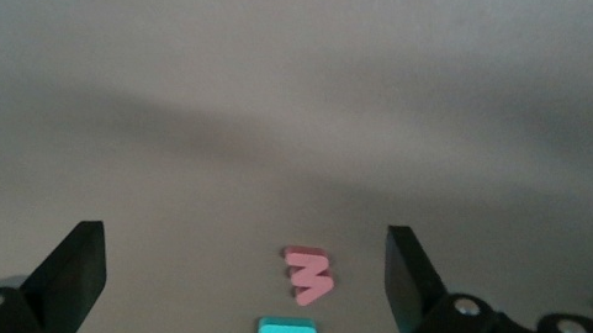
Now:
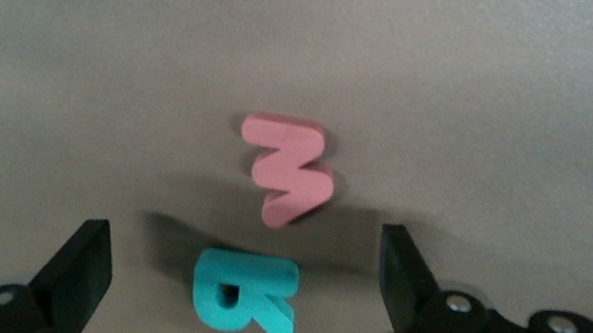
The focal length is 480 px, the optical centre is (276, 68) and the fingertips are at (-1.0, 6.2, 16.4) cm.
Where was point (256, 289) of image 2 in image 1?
out of view
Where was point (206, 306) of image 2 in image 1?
out of view
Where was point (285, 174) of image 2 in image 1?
[308, 279]
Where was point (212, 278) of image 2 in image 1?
out of view
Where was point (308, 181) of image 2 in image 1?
[321, 281]
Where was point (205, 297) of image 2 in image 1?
out of view
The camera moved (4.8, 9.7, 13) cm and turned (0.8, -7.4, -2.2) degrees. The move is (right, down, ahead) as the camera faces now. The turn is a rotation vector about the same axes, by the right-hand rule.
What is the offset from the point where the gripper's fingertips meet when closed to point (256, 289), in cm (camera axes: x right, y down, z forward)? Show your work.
Match in image 1: out of view, so can't triangulate
Depth by eye ≈ 15.3 cm
Right of the camera = (x − centre x) × depth ÷ focal length = (256 − 276) × 15.3 ÷ 480 = -0.6 cm
Down from the camera = (y − centre y) × depth ÷ focal length = (289 − 68) × 15.3 ÷ 480 = 7.0 cm
From the fingertips = (right, down, depth) − fingertips = (-0.6, 7.0, 15.3) − (-1.0, 6.2, 16.4) = (0.4, 0.8, -1.1) cm
Is that point where the fingertips would close? yes
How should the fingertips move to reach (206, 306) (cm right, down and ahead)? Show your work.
Match in image 1: out of view, so can't triangulate
Depth by eye ≈ 15.5 cm
Right of the camera = (x − centre x) × depth ÷ focal length = (206 − 276) × 15.5 ÷ 480 = -2.3 cm
Down from the camera = (y − centre y) × depth ÷ focal length = (306 − 68) × 15.5 ÷ 480 = 7.7 cm
From the fingertips = (right, down, depth) − fingertips = (-2.3, 7.7, 15.5) − (-1.0, 6.2, 16.4) = (-1.3, 1.5, -0.9) cm
Is that point where the fingertips would close? maybe
